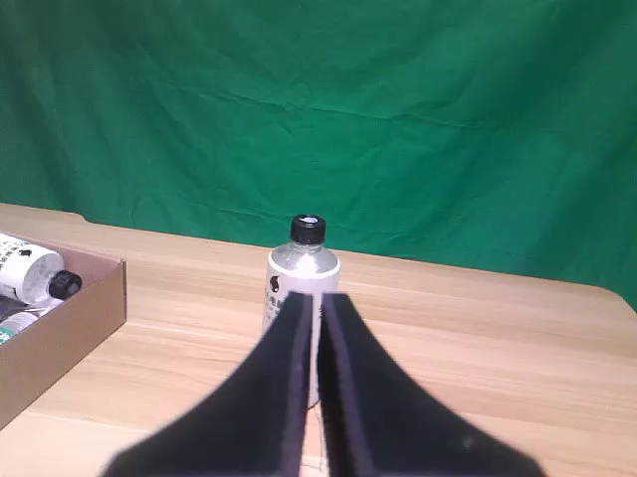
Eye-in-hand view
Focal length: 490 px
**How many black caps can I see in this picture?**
There are two black caps in view.

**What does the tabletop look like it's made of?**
It seems to be made of wood.

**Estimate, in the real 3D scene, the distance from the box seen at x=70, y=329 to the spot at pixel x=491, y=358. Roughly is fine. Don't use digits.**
four hundred sixty-one millimetres

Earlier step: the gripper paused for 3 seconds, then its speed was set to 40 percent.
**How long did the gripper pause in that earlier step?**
The gripper paused for 3 seconds.

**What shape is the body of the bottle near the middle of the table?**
Roughly a cylinder

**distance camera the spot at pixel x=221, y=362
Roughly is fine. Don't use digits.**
five hundred twenty-six millimetres

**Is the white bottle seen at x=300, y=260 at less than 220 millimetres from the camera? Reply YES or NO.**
NO

